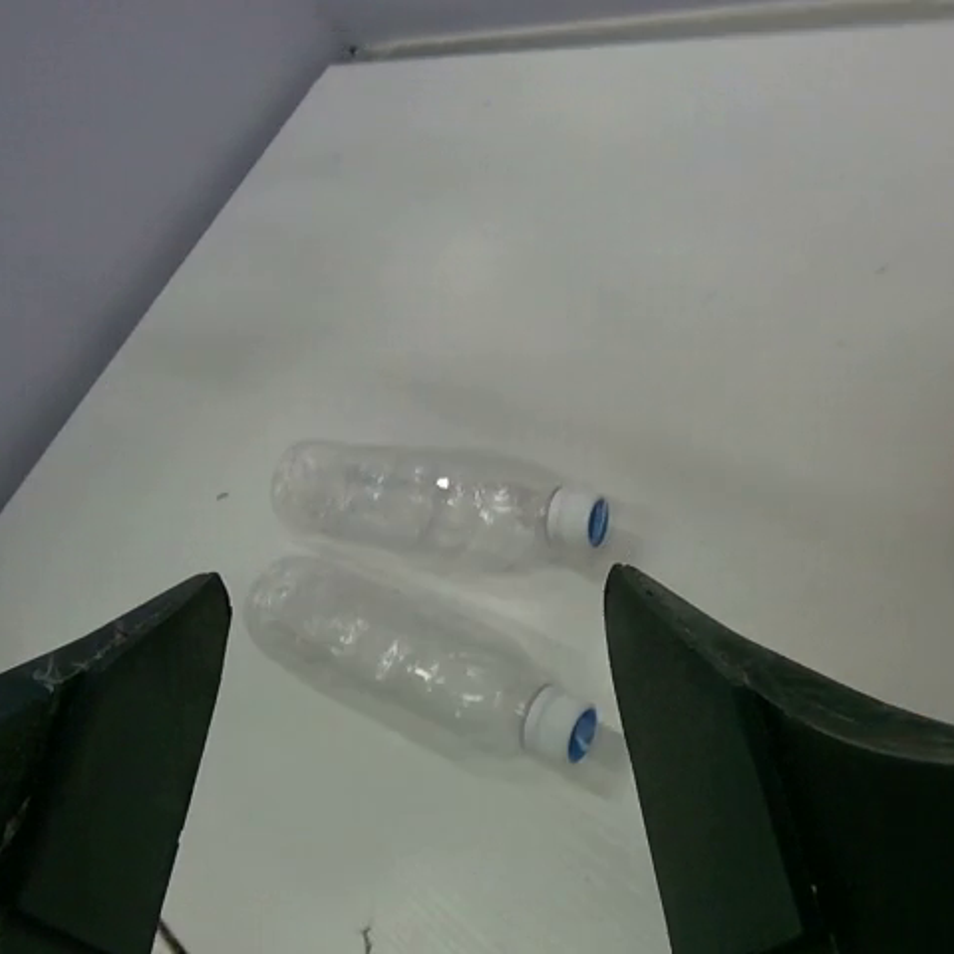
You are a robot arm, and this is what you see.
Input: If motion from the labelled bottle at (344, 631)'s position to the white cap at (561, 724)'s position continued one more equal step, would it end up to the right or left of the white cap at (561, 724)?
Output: Right.
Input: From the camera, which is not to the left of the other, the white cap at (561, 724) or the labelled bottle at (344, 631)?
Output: The white cap.
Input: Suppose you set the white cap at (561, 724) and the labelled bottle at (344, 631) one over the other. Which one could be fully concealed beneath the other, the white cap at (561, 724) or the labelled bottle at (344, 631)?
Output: The white cap.
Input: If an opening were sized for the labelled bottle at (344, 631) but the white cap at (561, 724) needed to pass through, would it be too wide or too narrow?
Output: Too wide.
